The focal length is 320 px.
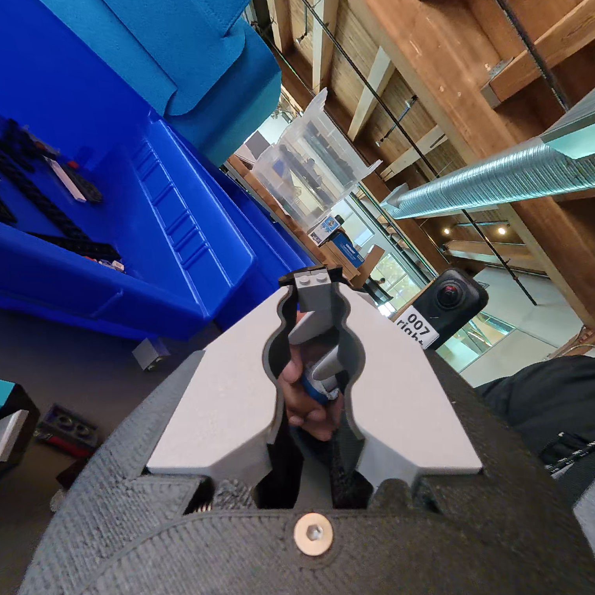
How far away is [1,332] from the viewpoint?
16.2 cm

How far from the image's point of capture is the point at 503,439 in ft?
0.21

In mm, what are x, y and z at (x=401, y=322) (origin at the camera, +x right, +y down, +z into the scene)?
(100, 27, 293)

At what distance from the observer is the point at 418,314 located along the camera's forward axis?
282 mm

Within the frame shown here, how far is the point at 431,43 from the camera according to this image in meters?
3.19

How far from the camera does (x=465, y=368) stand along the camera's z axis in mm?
4770

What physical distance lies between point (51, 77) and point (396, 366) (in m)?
0.41

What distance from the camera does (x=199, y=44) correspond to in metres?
0.43

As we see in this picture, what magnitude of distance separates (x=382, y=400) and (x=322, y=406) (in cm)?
18.7

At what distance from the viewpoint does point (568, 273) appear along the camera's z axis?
3430 millimetres

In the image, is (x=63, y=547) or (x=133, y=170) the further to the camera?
(x=133, y=170)

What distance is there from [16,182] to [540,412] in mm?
501

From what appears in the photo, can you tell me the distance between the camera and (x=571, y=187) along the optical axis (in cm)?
215.1

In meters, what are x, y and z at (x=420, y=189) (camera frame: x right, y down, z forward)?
(1.828, -1.515, 4.655)

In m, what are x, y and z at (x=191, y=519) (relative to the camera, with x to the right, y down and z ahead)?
(-0.017, 0.037, 0.050)

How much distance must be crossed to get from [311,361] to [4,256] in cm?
18.0

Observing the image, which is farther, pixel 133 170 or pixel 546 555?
pixel 133 170

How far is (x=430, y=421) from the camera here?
69 millimetres

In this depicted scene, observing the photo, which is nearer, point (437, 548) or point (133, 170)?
point (437, 548)

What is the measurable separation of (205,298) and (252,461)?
0.17m

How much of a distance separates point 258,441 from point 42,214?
278 millimetres
